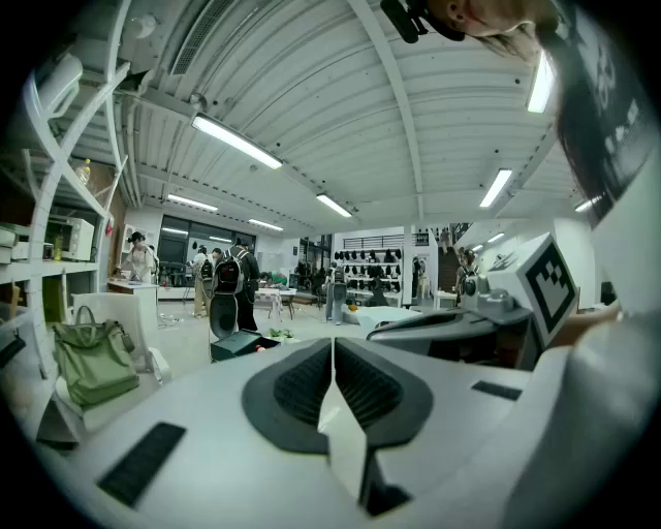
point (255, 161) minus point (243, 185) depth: -70 cm
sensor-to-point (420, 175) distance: 207 cm
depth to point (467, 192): 242 cm
